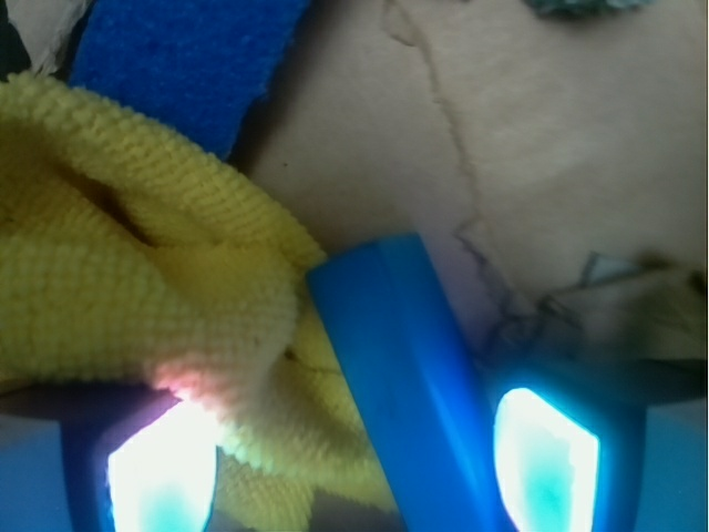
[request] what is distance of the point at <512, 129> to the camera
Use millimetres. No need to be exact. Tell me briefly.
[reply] It's roughly 68 mm from the lens.
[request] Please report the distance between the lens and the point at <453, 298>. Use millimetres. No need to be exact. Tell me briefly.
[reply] 82 mm.
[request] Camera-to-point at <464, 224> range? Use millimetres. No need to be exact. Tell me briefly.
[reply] Maybe 78 mm.
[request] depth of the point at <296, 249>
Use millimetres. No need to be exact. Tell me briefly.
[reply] Approximately 80 mm.
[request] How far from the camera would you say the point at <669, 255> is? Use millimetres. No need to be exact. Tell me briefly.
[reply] The camera is 64 mm from the point at <669, 255>.
